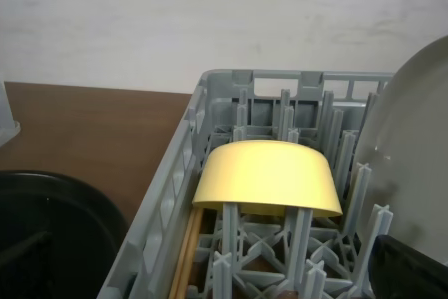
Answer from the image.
In order to align with the grey rack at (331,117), should the arm translate left or right?
Right
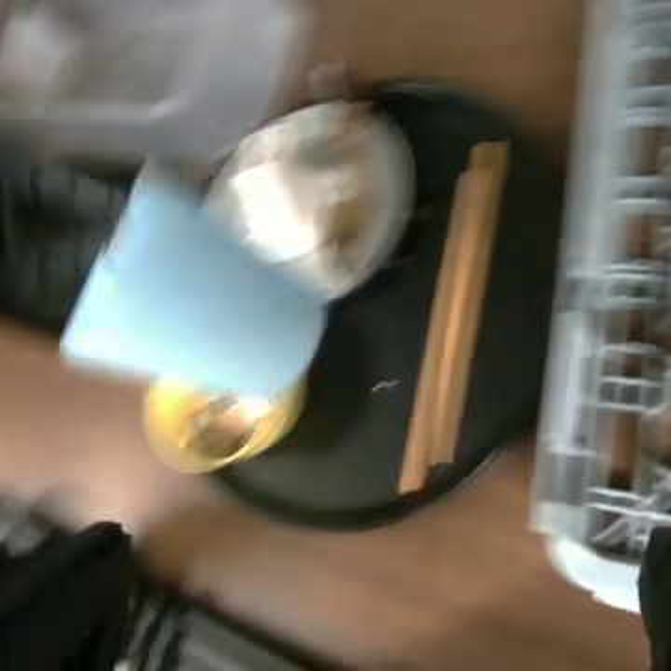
In order to align with the small yellow bowl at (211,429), should the arm translate left or right?
Left
